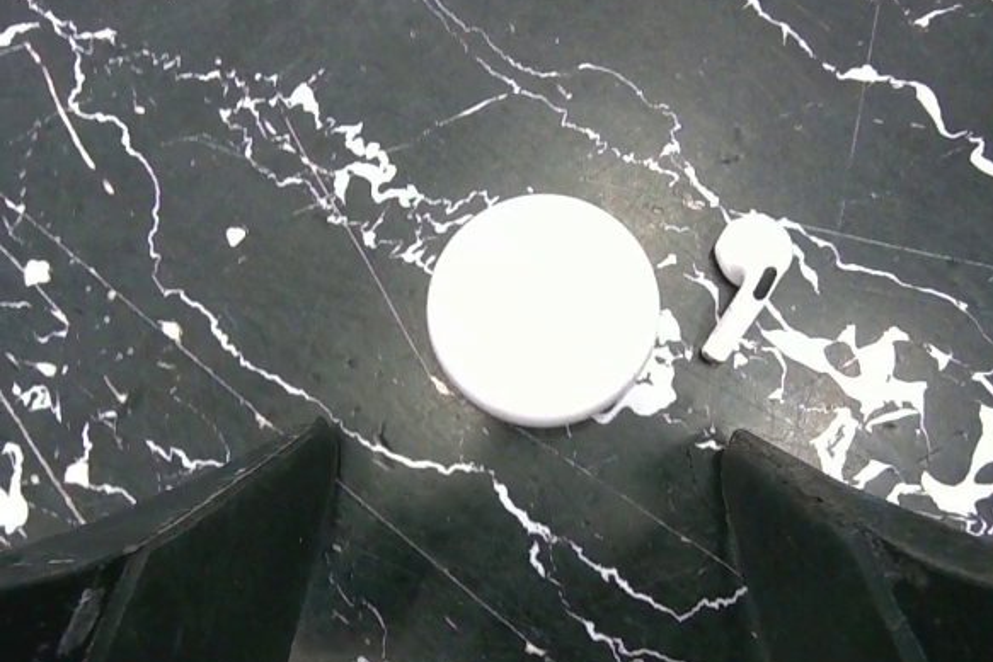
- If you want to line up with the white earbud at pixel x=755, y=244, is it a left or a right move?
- Measured against the claw, the white earbud at pixel x=755, y=244 lies right.
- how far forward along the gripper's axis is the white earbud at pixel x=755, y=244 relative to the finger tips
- Counting only the direction the gripper points, the white earbud at pixel x=755, y=244 is ahead of the jaw tips by 0.034 metres.
